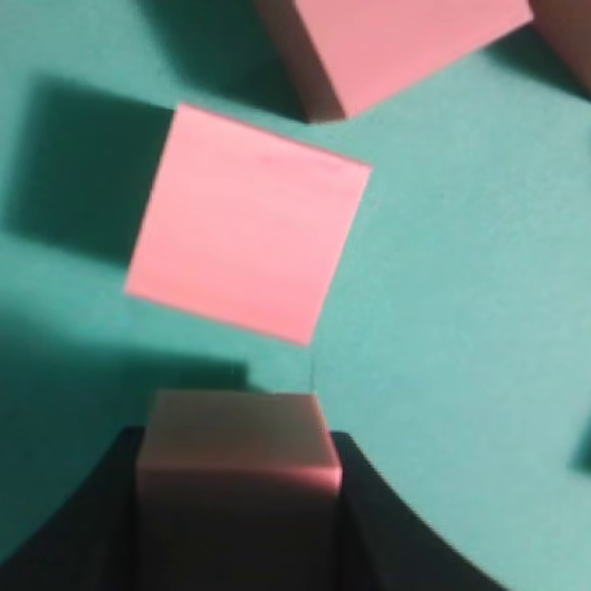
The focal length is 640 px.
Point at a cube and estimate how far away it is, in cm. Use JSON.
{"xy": [237, 448], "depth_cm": 9.8}
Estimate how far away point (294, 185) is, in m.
0.095
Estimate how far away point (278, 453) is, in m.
0.097
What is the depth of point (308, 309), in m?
0.099
